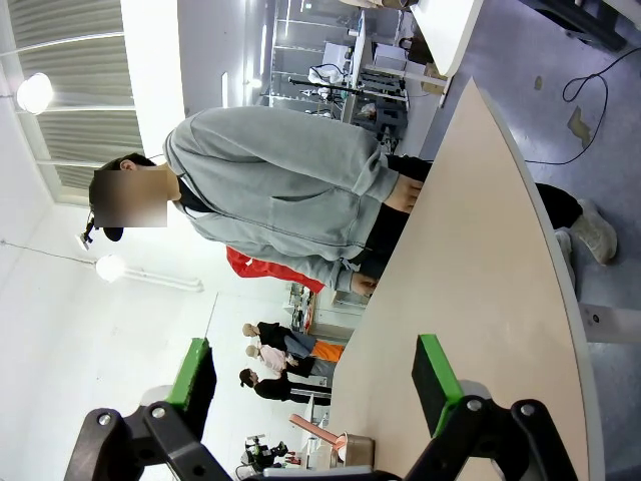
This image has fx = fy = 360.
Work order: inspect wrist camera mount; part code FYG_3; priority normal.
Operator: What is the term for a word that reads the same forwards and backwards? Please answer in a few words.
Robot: A palindrome
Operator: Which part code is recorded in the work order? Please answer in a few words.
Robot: FYG_3
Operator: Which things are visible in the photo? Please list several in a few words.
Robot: People, tables, round lamps, cables, gripper jaws
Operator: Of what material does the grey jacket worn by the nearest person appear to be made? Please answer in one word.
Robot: Fabric
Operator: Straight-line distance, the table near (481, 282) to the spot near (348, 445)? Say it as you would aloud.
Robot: Forty-one centimetres
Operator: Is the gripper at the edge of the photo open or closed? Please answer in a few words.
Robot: It is open.
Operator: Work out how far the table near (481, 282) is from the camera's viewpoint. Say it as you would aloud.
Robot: Thirty-six centimetres
